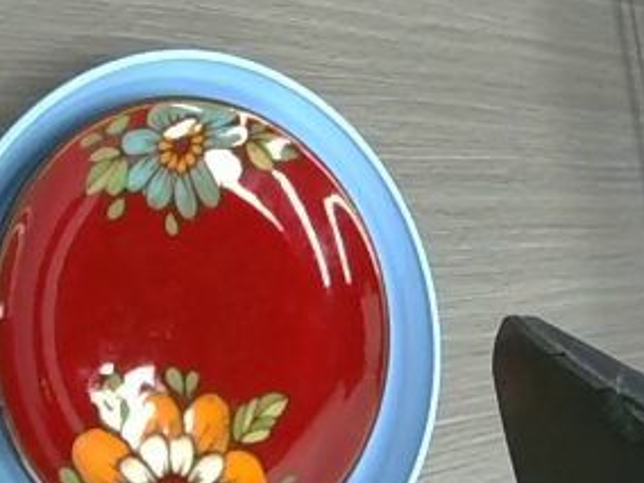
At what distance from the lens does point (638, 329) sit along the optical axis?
490 millimetres

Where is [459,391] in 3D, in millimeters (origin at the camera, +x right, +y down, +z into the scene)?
(60, 66, 402)

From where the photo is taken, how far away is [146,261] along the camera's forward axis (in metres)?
0.30

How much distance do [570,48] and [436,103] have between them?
11.4 centimetres

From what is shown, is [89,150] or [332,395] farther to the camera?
[332,395]

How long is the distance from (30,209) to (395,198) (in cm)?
14.8

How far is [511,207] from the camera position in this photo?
1.448 feet

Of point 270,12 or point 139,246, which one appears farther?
point 270,12

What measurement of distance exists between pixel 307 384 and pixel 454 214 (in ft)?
0.41

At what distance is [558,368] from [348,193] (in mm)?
229

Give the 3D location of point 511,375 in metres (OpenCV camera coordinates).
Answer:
(0.030, 0.021, 0.144)

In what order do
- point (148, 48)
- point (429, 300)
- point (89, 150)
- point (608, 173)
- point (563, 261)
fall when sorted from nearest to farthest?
point (89, 150), point (148, 48), point (429, 300), point (563, 261), point (608, 173)

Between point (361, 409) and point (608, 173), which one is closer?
point (361, 409)

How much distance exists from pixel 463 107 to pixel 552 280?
9.8cm

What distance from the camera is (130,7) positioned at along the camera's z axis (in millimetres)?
325

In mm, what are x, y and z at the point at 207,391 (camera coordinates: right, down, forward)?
(-40, 52, 308)

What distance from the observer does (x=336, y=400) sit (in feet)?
1.10

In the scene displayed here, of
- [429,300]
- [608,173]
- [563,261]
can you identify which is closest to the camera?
[429,300]

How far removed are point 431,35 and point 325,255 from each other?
0.14 meters

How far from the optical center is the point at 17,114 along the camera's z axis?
293mm

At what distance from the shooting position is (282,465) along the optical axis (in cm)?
31.9

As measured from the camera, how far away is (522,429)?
139 millimetres

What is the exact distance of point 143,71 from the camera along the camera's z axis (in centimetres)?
29.5
